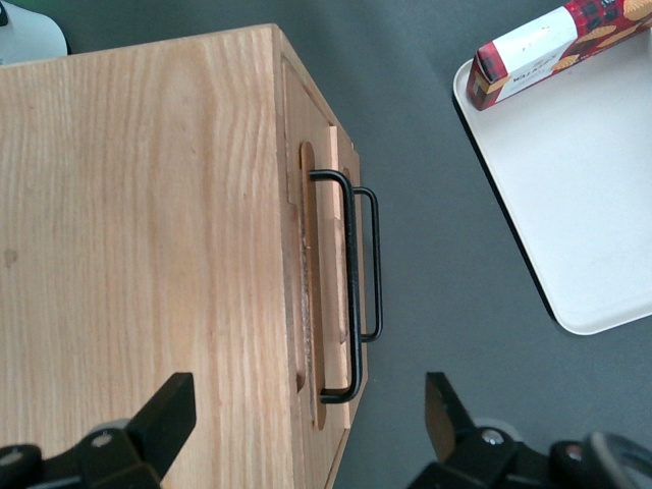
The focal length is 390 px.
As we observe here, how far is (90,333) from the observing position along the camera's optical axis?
0.26 metres

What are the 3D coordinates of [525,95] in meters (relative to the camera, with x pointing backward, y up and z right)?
(-0.498, 0.192, 0.248)

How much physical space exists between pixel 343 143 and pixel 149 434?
1.204ft

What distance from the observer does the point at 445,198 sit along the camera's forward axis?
528mm

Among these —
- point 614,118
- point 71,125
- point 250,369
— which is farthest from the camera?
point 614,118

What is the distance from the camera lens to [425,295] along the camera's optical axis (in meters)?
0.54

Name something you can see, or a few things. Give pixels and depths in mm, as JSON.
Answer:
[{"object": "drawer", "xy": [324, 204], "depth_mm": 328}, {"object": "handle", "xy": [354, 286], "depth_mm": 280}]

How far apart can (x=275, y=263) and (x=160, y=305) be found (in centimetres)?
8.2

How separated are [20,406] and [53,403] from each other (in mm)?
28

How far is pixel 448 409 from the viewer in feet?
0.37

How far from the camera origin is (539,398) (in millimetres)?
512

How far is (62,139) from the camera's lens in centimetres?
25.9

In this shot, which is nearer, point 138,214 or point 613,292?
point 138,214

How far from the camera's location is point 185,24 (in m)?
0.60

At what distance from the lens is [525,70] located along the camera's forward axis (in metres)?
0.42

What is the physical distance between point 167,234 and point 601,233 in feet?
1.65

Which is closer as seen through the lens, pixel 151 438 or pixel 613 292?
pixel 151 438

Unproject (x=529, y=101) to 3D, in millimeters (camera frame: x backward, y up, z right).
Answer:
(-498, 184, 253)
